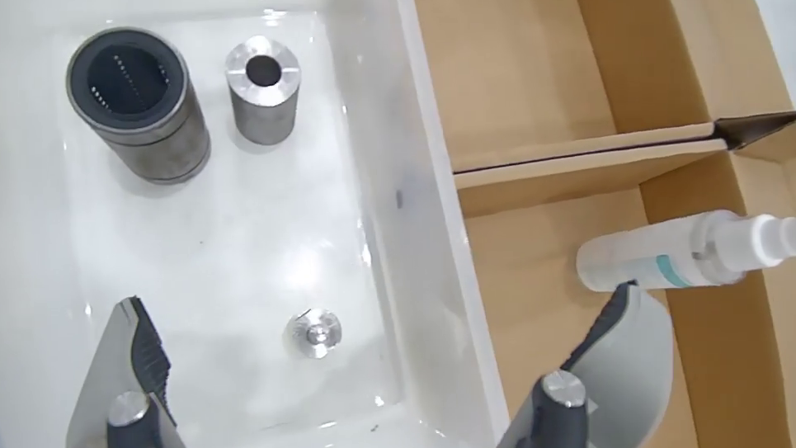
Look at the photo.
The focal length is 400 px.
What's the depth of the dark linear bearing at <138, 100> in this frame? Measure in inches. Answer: 8.1
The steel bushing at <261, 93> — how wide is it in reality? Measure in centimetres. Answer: 3.4
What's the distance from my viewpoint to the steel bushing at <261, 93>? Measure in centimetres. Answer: 20.1
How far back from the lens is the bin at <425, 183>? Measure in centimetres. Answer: 17.9
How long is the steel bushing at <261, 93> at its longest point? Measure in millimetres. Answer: 59
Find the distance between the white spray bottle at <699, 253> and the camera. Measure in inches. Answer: 7.7
